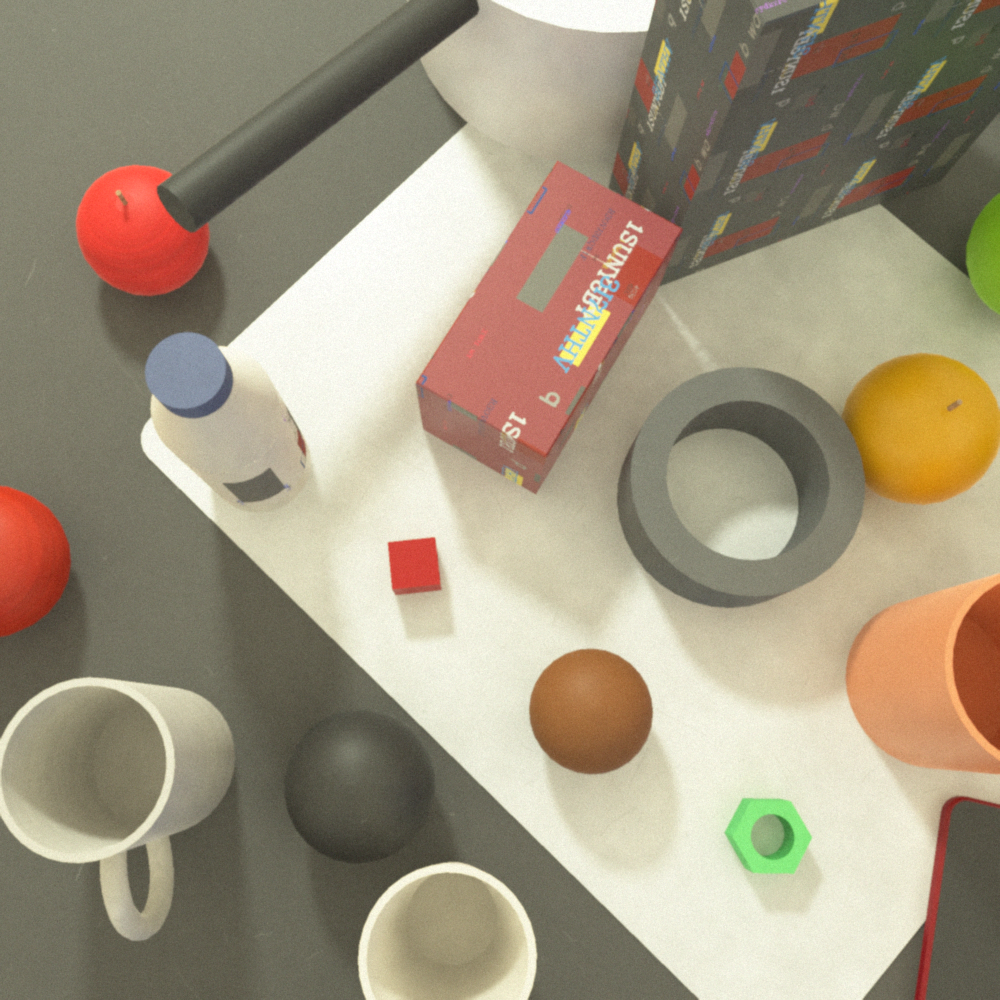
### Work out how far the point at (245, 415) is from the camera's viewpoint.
42.1 centimeters.

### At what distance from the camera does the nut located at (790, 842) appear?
49.0 centimeters.

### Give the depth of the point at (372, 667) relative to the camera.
51.4 centimeters.

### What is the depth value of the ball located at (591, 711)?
45.6 centimeters.

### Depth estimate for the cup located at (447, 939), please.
48.5 centimeters.

